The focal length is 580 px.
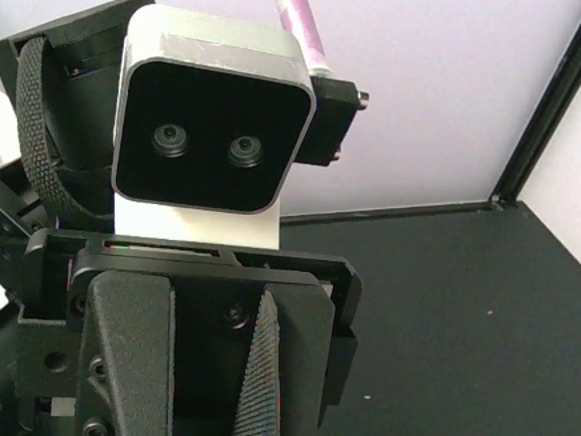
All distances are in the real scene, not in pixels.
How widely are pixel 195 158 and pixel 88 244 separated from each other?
1.65 inches

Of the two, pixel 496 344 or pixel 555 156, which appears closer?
pixel 496 344

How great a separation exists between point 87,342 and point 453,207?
35.96 inches

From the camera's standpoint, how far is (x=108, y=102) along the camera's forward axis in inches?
7.61

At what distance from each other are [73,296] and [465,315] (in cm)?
65.1

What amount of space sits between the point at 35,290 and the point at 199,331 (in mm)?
46

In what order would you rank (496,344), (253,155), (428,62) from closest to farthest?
(253,155), (496,344), (428,62)

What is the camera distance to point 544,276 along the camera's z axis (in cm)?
81.6

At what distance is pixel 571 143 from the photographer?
88.1cm

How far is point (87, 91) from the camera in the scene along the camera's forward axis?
0.193 meters

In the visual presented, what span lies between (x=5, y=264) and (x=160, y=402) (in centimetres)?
18.7

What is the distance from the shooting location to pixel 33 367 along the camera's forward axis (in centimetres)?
15.4

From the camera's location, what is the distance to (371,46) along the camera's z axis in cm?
74.6

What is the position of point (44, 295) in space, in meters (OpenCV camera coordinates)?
(-0.068, 0.021, 0.153)

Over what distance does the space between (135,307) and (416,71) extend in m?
0.723

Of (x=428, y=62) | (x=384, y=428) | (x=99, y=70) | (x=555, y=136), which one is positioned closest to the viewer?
(x=99, y=70)

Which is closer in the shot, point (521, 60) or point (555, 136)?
point (521, 60)

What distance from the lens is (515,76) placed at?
0.852 metres

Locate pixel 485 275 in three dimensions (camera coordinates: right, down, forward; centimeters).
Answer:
(26.2, 7.9, 79.6)

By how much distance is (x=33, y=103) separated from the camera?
0.180 meters

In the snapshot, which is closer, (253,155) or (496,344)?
(253,155)

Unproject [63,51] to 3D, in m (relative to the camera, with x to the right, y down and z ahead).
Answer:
(-0.077, -0.056, 0.194)

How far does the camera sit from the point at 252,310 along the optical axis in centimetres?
15.4
